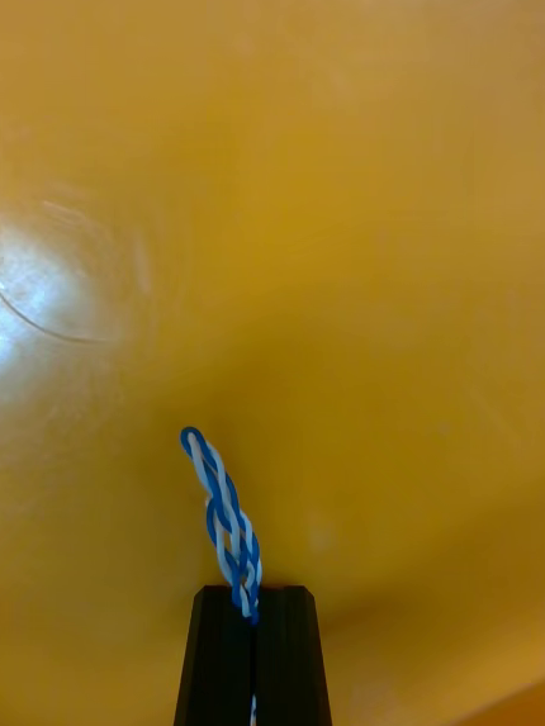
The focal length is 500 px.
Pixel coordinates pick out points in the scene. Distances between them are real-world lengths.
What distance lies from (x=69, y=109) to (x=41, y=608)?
0.321 feet

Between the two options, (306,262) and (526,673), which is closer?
(306,262)

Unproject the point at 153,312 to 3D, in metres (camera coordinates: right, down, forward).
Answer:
(-0.019, -0.008, 0.079)

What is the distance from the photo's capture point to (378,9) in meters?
0.063

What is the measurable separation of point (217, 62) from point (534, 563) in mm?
105

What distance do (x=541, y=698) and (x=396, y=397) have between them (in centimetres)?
8.5

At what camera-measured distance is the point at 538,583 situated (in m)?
0.102

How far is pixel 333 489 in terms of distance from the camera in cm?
9.3

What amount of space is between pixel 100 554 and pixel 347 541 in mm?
49

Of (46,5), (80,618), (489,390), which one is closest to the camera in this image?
(46,5)

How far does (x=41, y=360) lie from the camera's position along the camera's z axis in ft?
0.270

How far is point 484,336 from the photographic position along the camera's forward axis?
81mm

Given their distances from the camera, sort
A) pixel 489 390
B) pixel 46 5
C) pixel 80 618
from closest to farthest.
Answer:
1. pixel 46 5
2. pixel 489 390
3. pixel 80 618

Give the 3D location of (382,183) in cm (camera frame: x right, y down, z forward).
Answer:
(1.6, -2.6, 7.2)

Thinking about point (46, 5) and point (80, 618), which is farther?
point (80, 618)

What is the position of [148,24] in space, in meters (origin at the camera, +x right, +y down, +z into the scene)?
(-0.016, -0.044, 0.064)

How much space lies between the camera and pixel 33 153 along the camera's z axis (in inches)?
2.75

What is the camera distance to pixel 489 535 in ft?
0.319

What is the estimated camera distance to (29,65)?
0.214 ft

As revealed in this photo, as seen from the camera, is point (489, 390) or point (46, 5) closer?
point (46, 5)

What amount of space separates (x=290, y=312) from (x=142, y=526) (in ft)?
0.169

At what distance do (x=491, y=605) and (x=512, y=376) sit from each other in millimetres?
53

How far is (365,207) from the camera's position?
7.3cm
